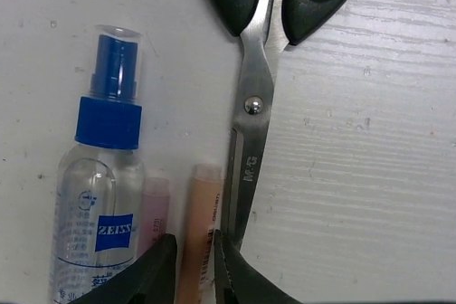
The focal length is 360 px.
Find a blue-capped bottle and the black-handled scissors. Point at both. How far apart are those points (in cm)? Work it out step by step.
Blue-capped bottle: pixel (101, 201), depth ~ 12.7 cm
Black-handled scissors: pixel (251, 110), depth ~ 13.8 cm
Offset in the image plane ~ 6.4 cm
Depth offset = 13.8 - 12.7 = 1.1 cm
Total distance = sqrt(offset in the image plane**2 + depth offset**2) = sqrt(6.4**2 + 1.1**2) = 6.5 cm
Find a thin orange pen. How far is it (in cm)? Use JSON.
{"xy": [201, 201], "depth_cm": 14.7}
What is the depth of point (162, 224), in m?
0.15
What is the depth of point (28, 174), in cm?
15.5
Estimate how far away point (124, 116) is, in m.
0.13
